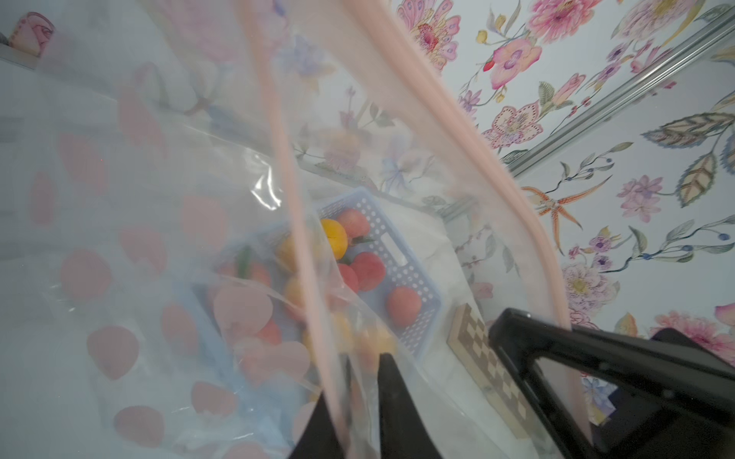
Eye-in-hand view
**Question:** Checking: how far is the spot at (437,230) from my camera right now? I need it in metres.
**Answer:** 0.783 m

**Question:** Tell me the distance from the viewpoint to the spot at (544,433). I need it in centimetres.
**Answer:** 11.7 cm

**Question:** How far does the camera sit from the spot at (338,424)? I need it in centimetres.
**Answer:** 6.5 cm

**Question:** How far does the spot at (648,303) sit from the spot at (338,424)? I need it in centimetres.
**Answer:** 76.2 cm

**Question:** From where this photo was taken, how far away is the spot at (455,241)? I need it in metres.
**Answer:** 0.875 m

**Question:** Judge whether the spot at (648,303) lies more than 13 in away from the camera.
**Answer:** yes

